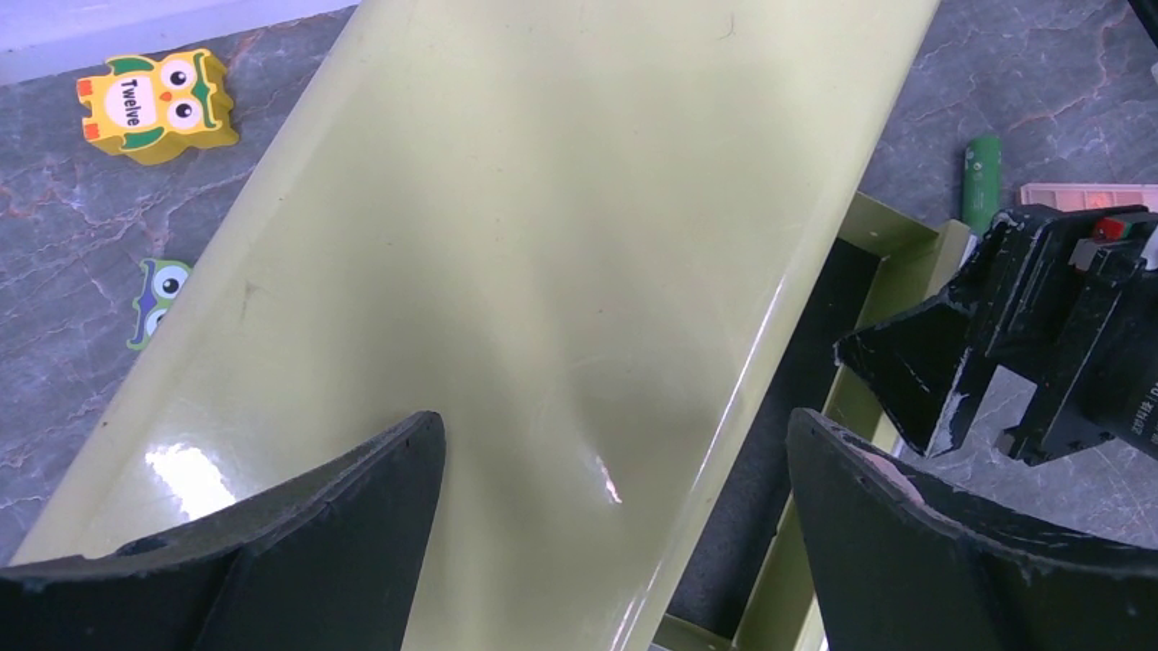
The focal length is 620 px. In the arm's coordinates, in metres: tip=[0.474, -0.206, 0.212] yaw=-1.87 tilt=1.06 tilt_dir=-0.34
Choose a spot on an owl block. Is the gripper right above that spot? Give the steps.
Owl block: at (159, 104)
Spot straight below the gripper: (609, 427)
Offset right in the picture ≈ -0.233 m
Offset up in the picture ≈ 0.180 m
Picture right, in the arm's axes = (cos(yaw), sin(yaw)) = (cos(-1.87), sin(-1.87)) = (-0.295, -0.956)
Picture up, in the arm's axes = (-sin(yaw), cos(yaw)) = (0.956, -0.295)
Move = offset right · picture right + offset up · picture up = -0.233 · (-0.295, -0.956) + 0.180 · (0.956, -0.295) = (0.241, 0.170) m
Goal = tip + move = (0.474, -0.206) + (0.241, 0.170) = (0.715, -0.036) m
Length of the move = √(0.241² + 0.170²) = 0.295 m
Lined up (within 0.02 m)? 0.295 ≥ 0.02, so no
